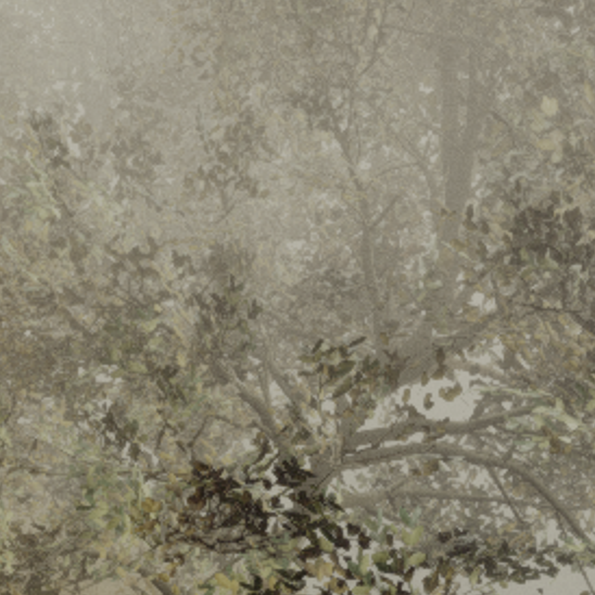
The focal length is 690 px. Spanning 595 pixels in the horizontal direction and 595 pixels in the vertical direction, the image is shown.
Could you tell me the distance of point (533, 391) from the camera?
17.3 feet

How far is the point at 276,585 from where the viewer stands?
403 cm

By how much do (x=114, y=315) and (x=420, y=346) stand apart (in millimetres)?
3559

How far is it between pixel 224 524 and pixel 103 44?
1175 centimetres

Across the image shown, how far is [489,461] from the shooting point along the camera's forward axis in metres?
7.10

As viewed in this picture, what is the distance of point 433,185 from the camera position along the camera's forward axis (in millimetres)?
9147

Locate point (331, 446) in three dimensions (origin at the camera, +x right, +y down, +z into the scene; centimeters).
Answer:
(29, 129, 573)

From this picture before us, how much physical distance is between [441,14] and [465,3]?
87 centimetres

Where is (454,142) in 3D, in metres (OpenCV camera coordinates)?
(1.94, -1.80, 9.08)

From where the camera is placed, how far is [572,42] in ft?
22.0

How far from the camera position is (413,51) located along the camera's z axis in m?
10.7

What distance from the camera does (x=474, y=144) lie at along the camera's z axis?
8.52 meters

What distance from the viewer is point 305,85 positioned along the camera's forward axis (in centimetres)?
735

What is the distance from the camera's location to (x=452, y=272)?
8.84m

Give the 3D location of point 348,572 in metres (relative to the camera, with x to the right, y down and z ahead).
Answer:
(0.36, 1.91, 4.53)
